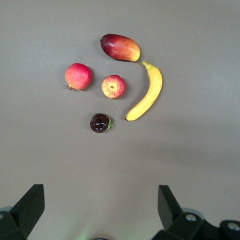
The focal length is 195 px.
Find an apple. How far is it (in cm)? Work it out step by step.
Location: (113, 86)
Edges: (105, 78), (121, 95)
Apparent size = √((121 − 105)² + (95 − 78)²) = 23 px
Physical size ≈ 6.8 cm
Distance = focal length × physical size ÷ apparent size = 195 × 6.8 ÷ 23 = 57.7 cm
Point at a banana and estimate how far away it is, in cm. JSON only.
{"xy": [148, 92], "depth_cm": 58.6}
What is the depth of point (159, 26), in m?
0.580
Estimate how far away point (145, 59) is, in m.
0.601
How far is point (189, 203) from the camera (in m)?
0.670
